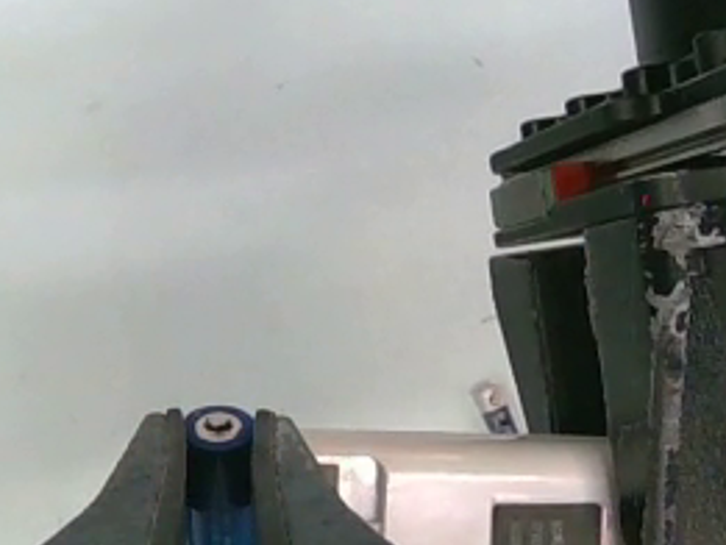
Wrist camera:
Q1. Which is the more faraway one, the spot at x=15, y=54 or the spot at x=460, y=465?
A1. The spot at x=15, y=54.

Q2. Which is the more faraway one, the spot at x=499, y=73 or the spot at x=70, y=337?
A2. The spot at x=499, y=73.

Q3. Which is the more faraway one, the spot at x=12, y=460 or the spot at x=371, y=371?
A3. The spot at x=371, y=371.

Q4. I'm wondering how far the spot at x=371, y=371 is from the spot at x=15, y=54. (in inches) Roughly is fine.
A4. 7 inches.

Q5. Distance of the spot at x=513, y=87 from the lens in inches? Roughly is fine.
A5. 20 inches.

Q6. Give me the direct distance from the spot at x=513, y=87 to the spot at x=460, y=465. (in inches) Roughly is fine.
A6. 14 inches.

